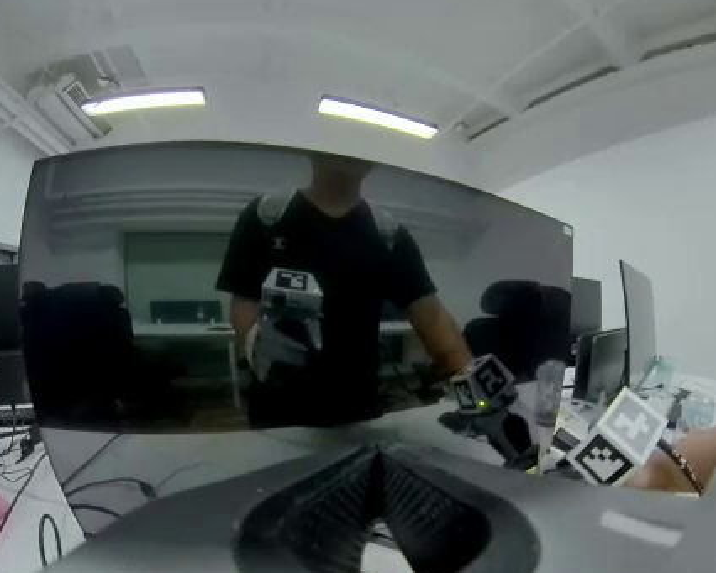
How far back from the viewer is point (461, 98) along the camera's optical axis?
8.837ft

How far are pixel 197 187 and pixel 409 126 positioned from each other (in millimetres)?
2672

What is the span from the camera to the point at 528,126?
2.466m

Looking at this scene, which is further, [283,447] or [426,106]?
[426,106]

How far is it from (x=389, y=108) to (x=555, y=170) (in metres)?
2.145

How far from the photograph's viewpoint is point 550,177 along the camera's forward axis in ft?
7.307

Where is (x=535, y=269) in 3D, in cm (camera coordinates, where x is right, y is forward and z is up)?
(23.3, 29.5, 2.8)

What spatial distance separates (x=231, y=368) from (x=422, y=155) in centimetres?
368.4

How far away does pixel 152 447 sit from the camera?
17.4cm

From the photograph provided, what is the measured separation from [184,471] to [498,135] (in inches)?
161.36

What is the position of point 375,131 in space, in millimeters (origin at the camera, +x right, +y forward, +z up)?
(208, 3022, 1970)

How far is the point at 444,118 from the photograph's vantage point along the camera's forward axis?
310.6 centimetres

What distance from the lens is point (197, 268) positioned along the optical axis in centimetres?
17.8

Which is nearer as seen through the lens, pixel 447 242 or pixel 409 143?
pixel 447 242

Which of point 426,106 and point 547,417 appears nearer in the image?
point 547,417

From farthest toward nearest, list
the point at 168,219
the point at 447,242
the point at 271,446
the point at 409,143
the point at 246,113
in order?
the point at 409,143, the point at 246,113, the point at 447,242, the point at 271,446, the point at 168,219

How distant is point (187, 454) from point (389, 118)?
270.3 cm

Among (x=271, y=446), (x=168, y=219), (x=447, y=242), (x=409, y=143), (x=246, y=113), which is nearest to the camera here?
(x=168, y=219)

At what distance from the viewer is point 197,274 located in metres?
0.178

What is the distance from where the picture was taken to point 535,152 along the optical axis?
240.4 centimetres

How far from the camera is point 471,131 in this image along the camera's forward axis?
3.327m

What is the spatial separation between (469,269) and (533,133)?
11.070ft

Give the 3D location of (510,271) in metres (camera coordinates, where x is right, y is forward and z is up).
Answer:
(0.186, 0.284, 0.022)
